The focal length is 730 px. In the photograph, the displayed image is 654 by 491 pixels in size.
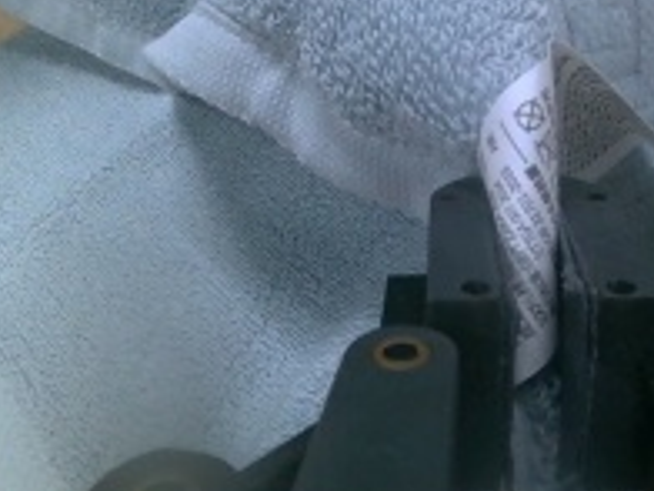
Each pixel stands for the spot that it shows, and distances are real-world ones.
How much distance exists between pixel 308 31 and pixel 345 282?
6.2cm

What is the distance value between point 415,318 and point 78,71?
22.4 cm

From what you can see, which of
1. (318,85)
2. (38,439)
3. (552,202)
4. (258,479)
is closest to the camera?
(258,479)

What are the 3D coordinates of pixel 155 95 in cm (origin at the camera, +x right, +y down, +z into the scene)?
(-5.4, -4.9, 24.5)

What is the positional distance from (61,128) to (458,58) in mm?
183

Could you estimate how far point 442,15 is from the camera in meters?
0.112

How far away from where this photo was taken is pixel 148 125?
237 mm

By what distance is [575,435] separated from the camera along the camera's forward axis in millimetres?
81

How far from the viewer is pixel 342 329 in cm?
17.2

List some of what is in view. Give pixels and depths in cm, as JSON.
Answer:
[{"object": "towel", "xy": [332, 8], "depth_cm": 13.6}]

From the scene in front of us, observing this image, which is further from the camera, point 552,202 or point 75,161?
point 75,161

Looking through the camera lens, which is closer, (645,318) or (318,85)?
(645,318)

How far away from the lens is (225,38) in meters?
0.169

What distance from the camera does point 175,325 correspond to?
19.0cm

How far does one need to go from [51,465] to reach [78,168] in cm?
9.4

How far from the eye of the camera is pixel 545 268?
90 mm

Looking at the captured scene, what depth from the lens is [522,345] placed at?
9.0 centimetres

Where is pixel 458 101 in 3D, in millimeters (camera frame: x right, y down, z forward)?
(20, -22, 108)
